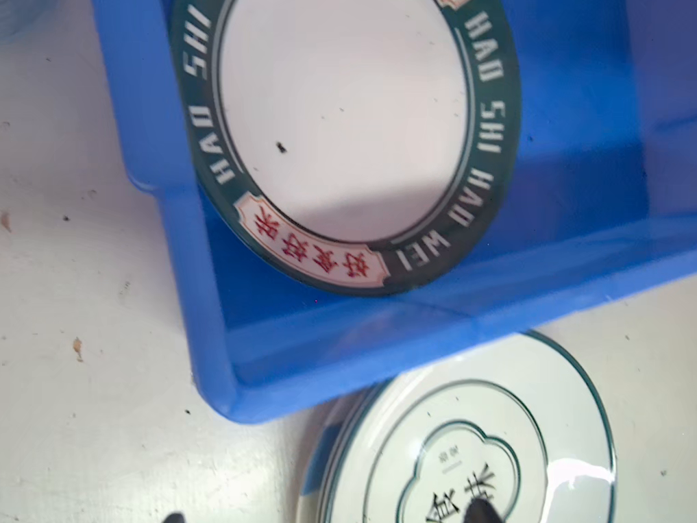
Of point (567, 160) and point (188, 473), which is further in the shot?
point (567, 160)

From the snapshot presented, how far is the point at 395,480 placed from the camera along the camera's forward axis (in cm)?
25.9

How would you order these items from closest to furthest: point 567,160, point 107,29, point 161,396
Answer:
point 107,29
point 161,396
point 567,160

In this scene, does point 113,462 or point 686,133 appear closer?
point 113,462

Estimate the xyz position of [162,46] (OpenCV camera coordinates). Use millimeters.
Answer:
(-58, -62, 140)

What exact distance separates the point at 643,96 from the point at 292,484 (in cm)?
35.2

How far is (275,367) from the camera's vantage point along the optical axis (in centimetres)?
16.6

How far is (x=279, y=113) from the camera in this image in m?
0.23

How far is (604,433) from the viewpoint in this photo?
1.041ft

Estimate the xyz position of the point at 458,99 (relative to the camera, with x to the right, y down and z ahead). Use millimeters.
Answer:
(62, -88, 281)

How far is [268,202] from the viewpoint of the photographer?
226 millimetres

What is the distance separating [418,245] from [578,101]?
0.17 meters

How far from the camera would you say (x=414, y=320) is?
19.7cm

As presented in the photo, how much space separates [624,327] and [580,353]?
4.6 centimetres

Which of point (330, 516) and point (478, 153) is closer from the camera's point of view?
point (330, 516)

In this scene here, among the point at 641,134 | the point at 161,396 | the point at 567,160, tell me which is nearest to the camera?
the point at 161,396

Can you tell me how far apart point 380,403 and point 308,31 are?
184mm

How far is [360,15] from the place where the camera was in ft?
0.83

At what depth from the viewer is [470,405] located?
0.28 m

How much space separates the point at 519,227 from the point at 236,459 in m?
0.22

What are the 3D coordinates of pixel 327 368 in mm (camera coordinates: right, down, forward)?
(-8, 35, 161)

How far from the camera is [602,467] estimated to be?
1.044ft
